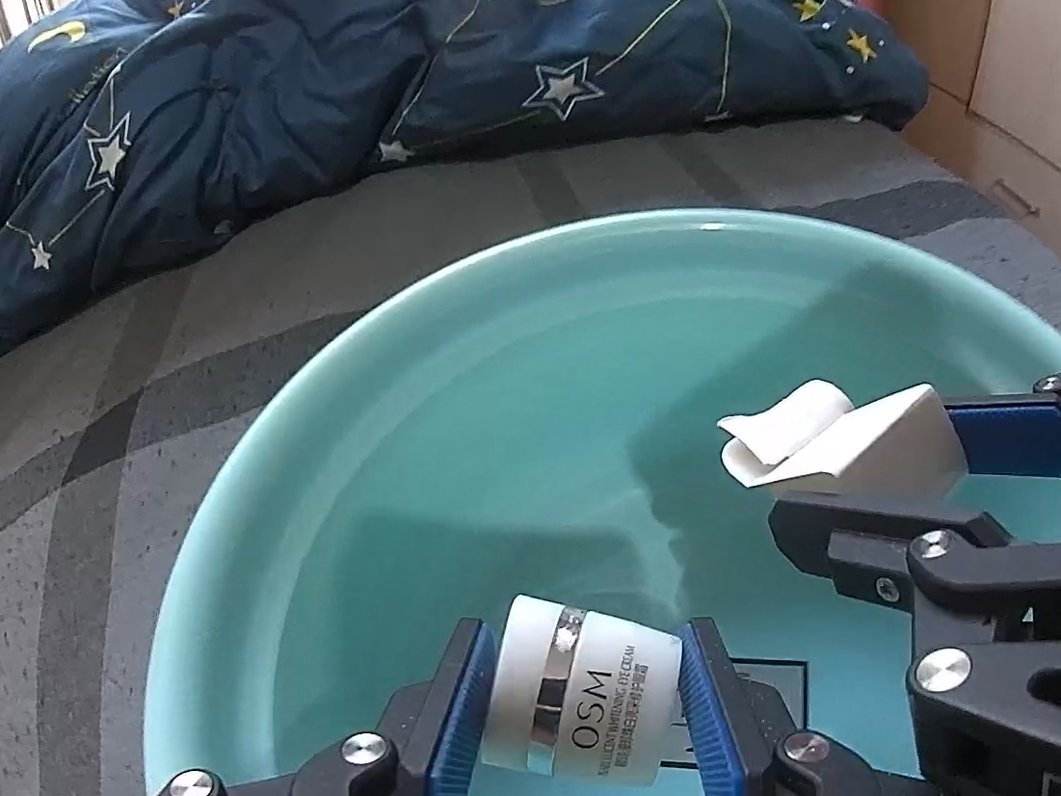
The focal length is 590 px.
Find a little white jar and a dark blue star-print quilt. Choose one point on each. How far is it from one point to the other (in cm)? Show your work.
Little white jar: at (582, 702), depth ≈ 10.4 cm
Dark blue star-print quilt: at (234, 80), depth ≈ 30.3 cm
Offset in the image plane ≈ 42.0 cm
Depth offset = 30.3 − 10.4 = 19.9 cm
Total distance = √(offset in the image plane² + depth offset²) = √(42.0² + 19.9²) = 46.5 cm
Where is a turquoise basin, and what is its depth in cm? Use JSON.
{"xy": [513, 428], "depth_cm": 19.1}
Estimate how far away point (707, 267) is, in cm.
18.3
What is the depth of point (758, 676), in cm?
18.3
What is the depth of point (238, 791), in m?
0.07
